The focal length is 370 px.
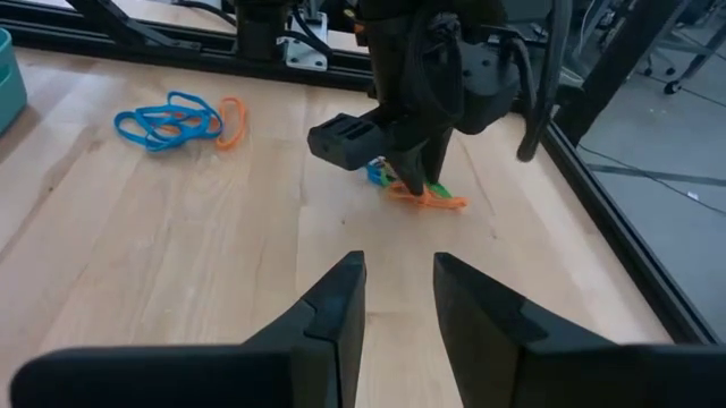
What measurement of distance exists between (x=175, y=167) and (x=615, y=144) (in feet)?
8.55

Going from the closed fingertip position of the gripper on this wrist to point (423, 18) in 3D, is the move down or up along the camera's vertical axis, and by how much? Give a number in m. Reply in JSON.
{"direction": "up", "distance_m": 0.138}

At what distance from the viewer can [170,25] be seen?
457mm

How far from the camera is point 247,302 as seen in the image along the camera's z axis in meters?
0.25

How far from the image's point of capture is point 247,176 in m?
0.33

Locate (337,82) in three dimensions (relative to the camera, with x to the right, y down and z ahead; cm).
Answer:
(-3.4, -15.6, 46.4)

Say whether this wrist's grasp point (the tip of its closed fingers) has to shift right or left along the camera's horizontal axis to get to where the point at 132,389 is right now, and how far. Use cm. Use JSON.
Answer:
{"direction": "left", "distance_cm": 3.3}

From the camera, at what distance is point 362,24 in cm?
25.5

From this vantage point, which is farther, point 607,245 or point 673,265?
point 673,265

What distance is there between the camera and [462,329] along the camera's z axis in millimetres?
83

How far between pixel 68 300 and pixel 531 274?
1.104ft

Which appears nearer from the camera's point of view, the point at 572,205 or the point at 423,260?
the point at 423,260

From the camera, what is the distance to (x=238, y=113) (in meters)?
0.39

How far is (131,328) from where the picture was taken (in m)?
0.22

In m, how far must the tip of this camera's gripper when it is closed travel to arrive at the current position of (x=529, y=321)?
0.05

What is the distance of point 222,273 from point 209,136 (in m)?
0.15

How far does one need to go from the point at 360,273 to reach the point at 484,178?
0.34 m

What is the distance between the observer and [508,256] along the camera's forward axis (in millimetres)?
322

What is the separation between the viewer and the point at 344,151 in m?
0.24

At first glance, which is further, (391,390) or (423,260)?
(423,260)

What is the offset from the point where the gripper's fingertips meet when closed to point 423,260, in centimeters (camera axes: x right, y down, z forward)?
(3.8, 2.6, 19.3)

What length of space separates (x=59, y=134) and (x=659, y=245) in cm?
210.8

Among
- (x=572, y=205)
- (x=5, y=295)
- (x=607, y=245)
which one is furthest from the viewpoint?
(x=572, y=205)

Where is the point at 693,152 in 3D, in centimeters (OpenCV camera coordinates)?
(213.2, -34.4, 236.0)

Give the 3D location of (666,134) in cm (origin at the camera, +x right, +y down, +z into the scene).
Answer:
(206.9, -48.8, 249.6)

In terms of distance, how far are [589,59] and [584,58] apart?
4.0 centimetres

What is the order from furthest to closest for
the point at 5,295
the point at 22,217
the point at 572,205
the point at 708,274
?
the point at 708,274, the point at 572,205, the point at 22,217, the point at 5,295
